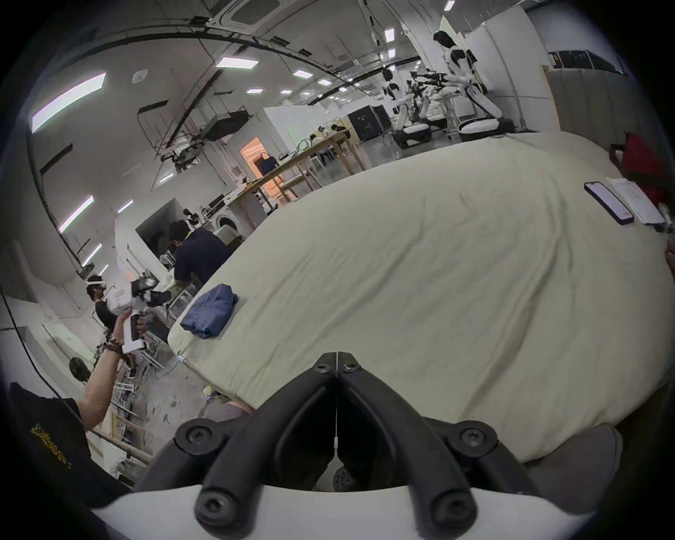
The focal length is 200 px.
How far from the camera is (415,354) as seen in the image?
212 millimetres

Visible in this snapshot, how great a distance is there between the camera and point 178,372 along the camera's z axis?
1374mm

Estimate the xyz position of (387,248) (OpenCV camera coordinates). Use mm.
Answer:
(103, -45, 396)

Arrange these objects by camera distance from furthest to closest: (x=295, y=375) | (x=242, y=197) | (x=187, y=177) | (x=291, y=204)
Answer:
1. (x=187, y=177)
2. (x=242, y=197)
3. (x=291, y=204)
4. (x=295, y=375)

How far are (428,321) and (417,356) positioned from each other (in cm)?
5.0

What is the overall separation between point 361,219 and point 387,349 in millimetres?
402

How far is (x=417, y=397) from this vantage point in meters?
0.17

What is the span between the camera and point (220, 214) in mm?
2498

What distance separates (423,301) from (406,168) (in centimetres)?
71.0

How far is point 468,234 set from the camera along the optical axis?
1.012 feet

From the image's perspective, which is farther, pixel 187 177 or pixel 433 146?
pixel 187 177

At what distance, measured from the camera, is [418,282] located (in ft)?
0.96

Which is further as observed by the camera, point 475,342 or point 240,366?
point 240,366

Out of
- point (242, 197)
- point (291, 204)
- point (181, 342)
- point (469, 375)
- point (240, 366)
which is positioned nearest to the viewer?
point (469, 375)

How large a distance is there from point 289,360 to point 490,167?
73.4cm

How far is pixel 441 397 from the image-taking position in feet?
0.53

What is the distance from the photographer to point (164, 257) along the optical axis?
4909 mm

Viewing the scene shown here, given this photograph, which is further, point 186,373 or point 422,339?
point 186,373

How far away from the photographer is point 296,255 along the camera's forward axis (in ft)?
1.94

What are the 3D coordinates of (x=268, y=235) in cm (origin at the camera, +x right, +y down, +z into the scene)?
(-35.5, -18.0, 98.0)

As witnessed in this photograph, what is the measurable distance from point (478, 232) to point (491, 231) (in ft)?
0.08

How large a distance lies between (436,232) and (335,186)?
2.781 ft

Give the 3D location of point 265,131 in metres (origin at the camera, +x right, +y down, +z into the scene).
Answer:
(-2.571, -4.954, 5.710)
